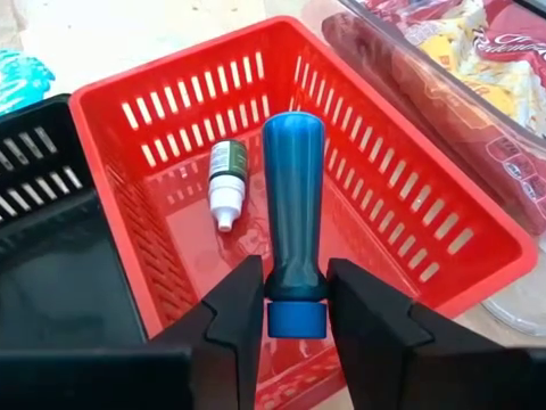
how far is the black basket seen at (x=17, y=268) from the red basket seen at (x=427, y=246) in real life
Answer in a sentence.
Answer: Measured in 3D, the distance from the red basket seen at (x=427, y=246) to the black basket seen at (x=17, y=268) is 7.4 inches.
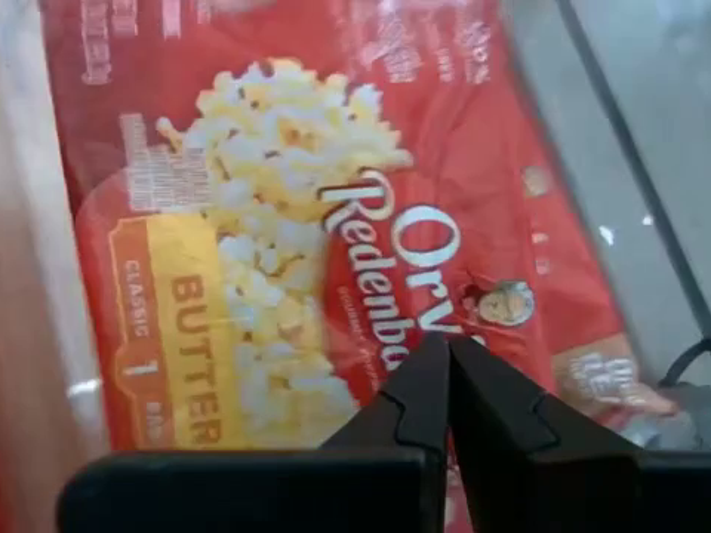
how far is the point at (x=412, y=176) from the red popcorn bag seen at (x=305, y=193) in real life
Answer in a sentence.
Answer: Measured in 3D, the distance from the red popcorn bag seen at (x=305, y=193) to the point at (x=412, y=176) is 1.0 inches.
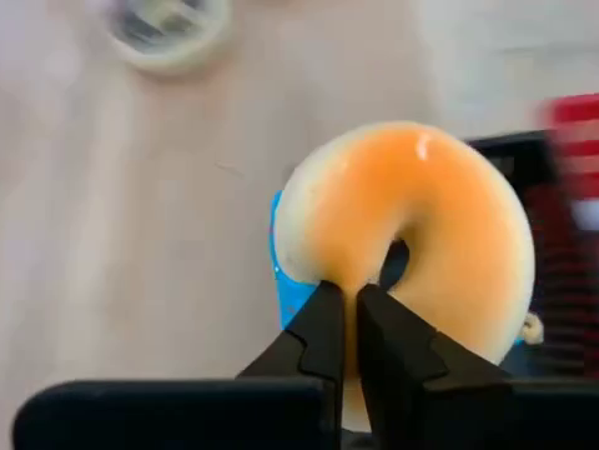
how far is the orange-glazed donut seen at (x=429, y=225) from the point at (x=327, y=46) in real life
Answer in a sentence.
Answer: Measured in 3D, the distance from the point at (x=327, y=46) to the orange-glazed donut seen at (x=429, y=225) is 8.1 inches.
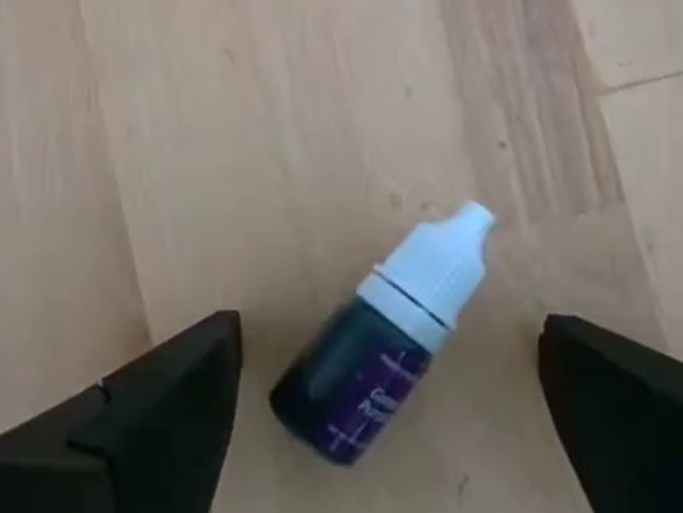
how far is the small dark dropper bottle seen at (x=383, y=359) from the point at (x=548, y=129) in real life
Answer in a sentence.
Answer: Measured in 3D, the distance from the point at (x=548, y=129) to the small dark dropper bottle seen at (x=383, y=359) is 2.1 inches.
